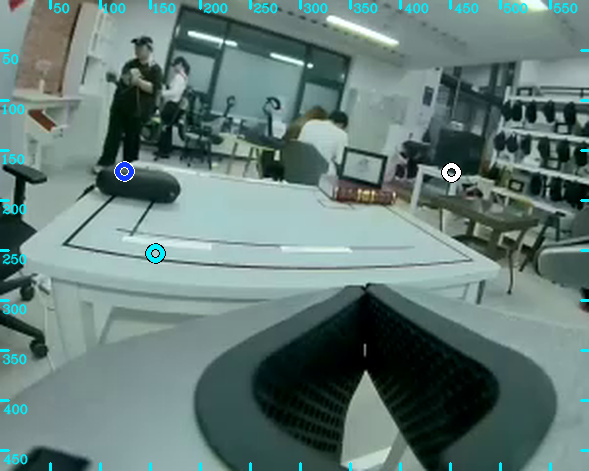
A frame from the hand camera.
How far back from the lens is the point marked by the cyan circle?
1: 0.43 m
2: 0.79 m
1
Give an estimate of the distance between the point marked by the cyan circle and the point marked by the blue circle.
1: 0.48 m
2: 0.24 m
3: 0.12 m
2
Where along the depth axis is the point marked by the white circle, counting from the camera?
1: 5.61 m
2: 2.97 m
2
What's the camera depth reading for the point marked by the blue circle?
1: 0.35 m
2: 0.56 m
2
